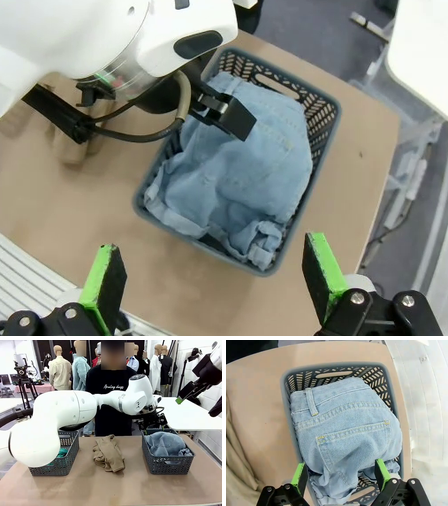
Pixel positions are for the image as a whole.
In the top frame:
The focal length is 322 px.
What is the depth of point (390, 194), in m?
1.63
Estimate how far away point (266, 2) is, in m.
1.80
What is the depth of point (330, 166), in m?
0.60
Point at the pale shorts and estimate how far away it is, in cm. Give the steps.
Position in the image: (246, 166)
Edges: (180, 139), (301, 196)
Span in the image = sqrt((301 - 180)^2 + (196 - 139)^2) = 134 px
Physical span: about 18.9 cm
Distance from the camera = focal length * physical span / span in the image = 322 * 18.9 / 134 = 45.4 cm
